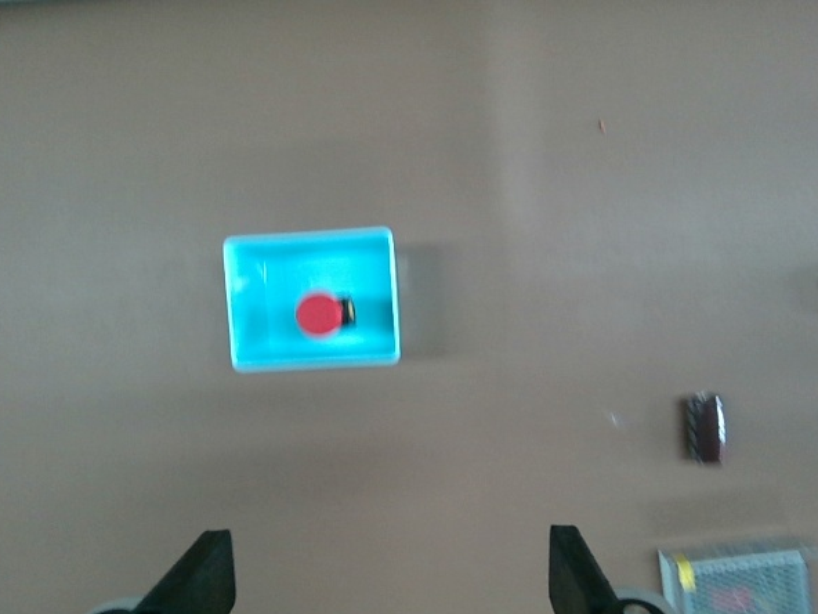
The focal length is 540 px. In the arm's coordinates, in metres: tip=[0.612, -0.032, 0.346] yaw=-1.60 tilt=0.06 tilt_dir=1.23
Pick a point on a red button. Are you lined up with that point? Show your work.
Red button: pixel (318, 314)
Where the gripper would land: (439, 376)
Offset right in the image ≈ -0.094 m
Offset up in the image ≈ 0.063 m
Image right, in the arm's axes = (cos(yaw), sin(yaw)) = (cos(-1.60), sin(-1.60)) = (-0.029, -1.000)
Image up, in the arm's axes = (-sin(yaw), cos(yaw)) = (1.000, -0.029)
Move = offset right × image right + offset up × image up = -0.094 × (-0.029, -1.000) + 0.063 × (1.000, -0.029) = (0.066, 0.092) m
Target = tip + move = (0.612, -0.032) + (0.066, 0.092) = (0.678, 0.060) m
Distance to move = √(0.066² + 0.092²) = 0.113 m
Lined up (within 0.02 m)? 0.113 ≥ 0.02, so no
